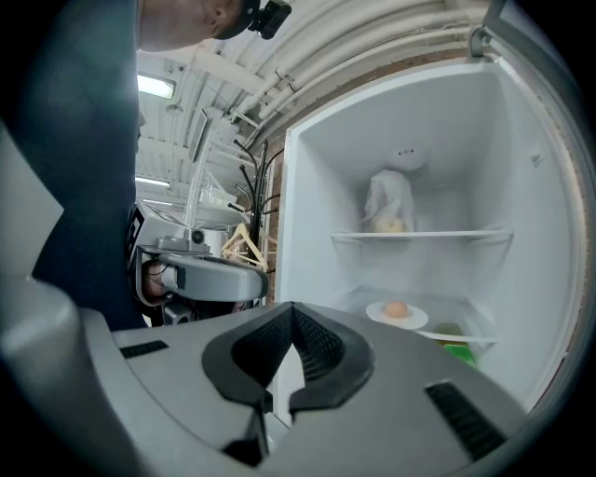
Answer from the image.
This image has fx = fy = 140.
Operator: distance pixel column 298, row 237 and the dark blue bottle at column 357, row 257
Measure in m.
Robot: not in view
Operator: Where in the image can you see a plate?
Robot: column 413, row 320
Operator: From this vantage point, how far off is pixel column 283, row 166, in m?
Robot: 0.310
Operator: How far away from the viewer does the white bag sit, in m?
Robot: 0.363
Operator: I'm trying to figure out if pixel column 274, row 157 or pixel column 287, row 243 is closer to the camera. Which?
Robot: pixel column 287, row 243
